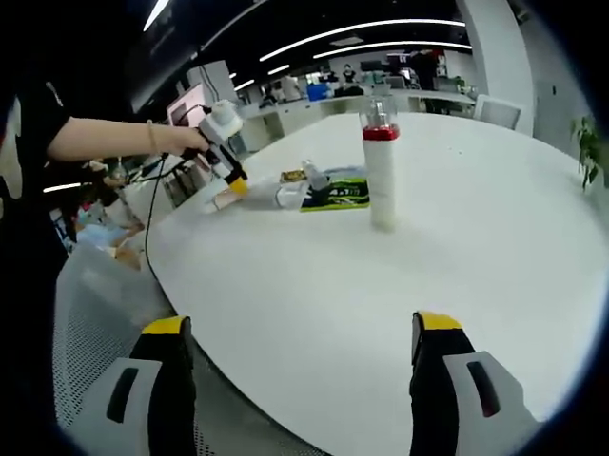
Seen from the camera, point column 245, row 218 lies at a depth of 14.8 in.
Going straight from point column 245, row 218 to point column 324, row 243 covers 7.1 in.
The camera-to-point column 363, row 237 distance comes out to 10.1 in.
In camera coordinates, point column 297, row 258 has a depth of 10.2 in.
